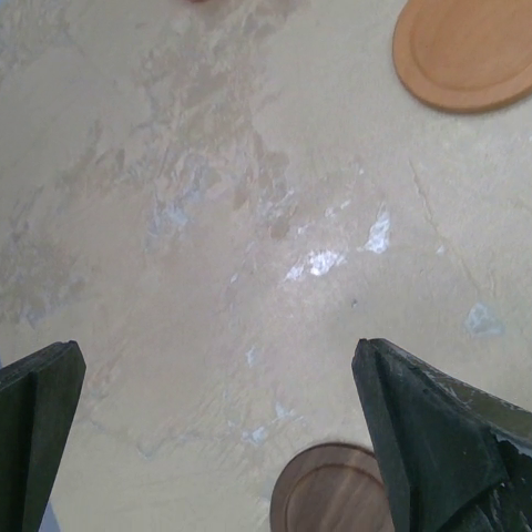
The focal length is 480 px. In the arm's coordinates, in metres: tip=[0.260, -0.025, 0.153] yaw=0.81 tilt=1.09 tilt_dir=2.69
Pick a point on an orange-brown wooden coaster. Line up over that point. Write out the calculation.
Orange-brown wooden coaster: pixel (478, 49)
Spot straight below the gripper: (358, 353)
Offset right in the image: about 0.075 m
Offset up in the image: about 0.158 m
Image right, in the arm's axes = (cos(yaw), sin(yaw)) = (cos(0.81), sin(0.81)) = (0.689, 0.724)
Image up, in the arm's axes = (-sin(yaw), cos(yaw)) = (-0.724, 0.689)
Move = offset right * image right + offset up * image up = 0.075 * (0.689, 0.724) + 0.158 * (-0.724, 0.689) = (-0.063, 0.163) m
New position = tip + move = (0.260, -0.025) + (-0.063, 0.163) = (0.197, 0.138) m
Distance to move = sqrt((-0.063)^2 + 0.163^2) = 0.175 m
Lined up already (within 0.02 m)? 0.175 >= 0.02, so no
